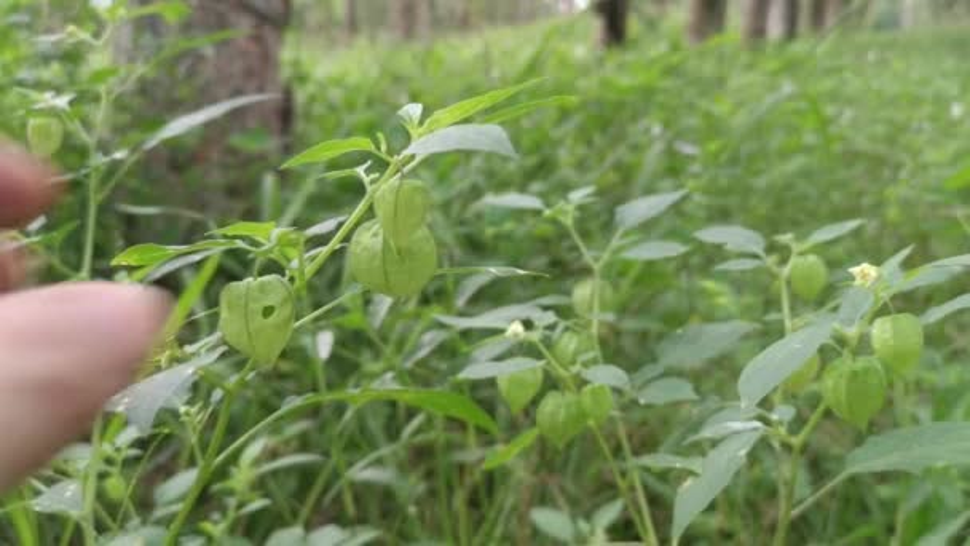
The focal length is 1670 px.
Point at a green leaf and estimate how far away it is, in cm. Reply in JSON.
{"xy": [426, 404], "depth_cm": 52.3}
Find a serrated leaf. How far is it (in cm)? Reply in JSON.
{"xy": [201, 117], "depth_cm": 62.9}
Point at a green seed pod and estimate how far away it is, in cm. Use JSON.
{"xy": [257, 316], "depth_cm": 45.1}
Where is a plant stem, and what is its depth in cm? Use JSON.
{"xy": [351, 219], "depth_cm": 45.3}
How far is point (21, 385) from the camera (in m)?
0.28
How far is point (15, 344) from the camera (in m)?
0.28
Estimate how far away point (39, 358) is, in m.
0.28
